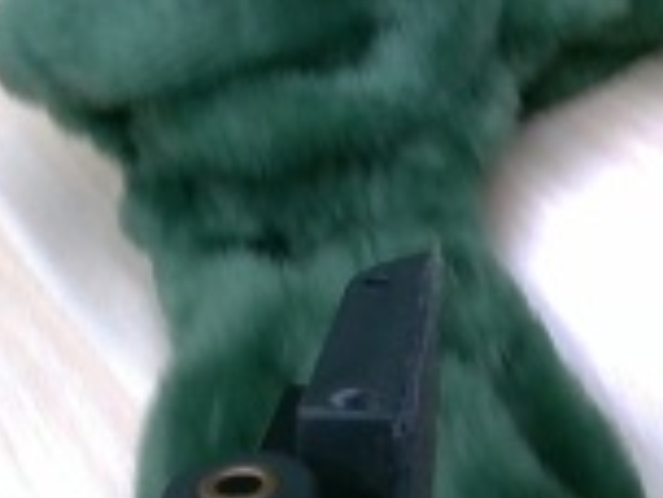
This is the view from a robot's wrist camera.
> Which one's nearer, point x=194, y=268 or point x=71, y=176?
point x=194, y=268
> Which one's nearer, point x=198, y=203 or point x=473, y=342?
point x=473, y=342
> Which one's nearer, point x=67, y=242 or point x=560, y=32?
point x=560, y=32
> For the log: distance between point x=198, y=203 and point x=473, y=342?
about 5.2 cm
> Taking depth into account, what's the distance between point x=71, y=176 and point x=67, y=242?
about 1.6 cm
> Please compute the straight-line distance between point x=582, y=124 and point x=194, y=268.
about 7.8 cm
